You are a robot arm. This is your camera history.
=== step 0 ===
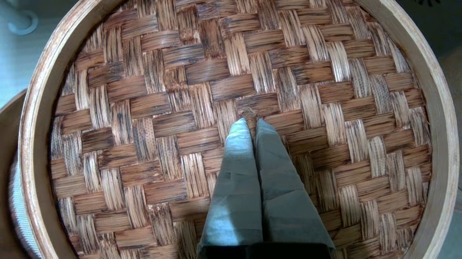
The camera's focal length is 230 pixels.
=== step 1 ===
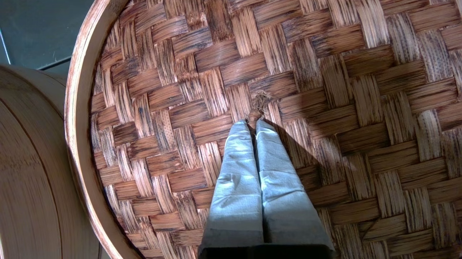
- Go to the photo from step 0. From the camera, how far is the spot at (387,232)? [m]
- Close to 0.168 m.
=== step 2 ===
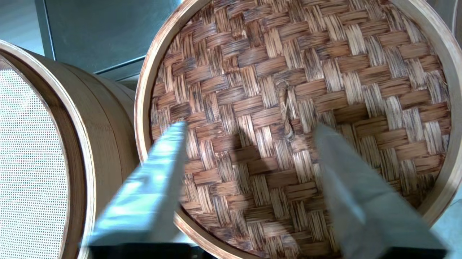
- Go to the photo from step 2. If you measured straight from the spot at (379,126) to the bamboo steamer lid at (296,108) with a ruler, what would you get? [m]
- Close to 0.064 m.
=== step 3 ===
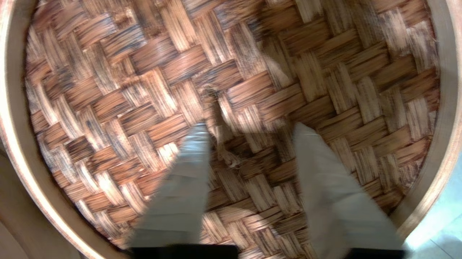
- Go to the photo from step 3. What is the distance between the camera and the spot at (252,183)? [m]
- It's about 0.142 m away.
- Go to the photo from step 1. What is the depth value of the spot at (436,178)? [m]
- Roughly 0.118 m from the viewpoint.
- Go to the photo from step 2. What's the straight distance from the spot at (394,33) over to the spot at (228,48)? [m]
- About 0.128 m, straight-line.
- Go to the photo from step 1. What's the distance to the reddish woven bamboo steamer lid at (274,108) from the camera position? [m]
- The camera is 0.128 m from the reddish woven bamboo steamer lid at (274,108).
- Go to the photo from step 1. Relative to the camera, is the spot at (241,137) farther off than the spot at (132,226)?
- No.
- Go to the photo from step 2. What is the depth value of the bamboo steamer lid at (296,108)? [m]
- 0.185 m, roughly.
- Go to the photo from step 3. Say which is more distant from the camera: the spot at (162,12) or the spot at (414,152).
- Farther: the spot at (414,152)
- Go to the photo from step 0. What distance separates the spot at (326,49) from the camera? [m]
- Depth: 0.173 m.
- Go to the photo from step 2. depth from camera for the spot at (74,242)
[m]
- That's 0.170 m.
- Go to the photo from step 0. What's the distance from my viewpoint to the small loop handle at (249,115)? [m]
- About 0.167 m.
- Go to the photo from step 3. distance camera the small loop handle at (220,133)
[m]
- Depth: 0.134 m.
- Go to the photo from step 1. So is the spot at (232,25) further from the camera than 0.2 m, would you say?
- No.
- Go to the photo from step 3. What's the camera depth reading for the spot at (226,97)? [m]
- Close to 0.128 m.
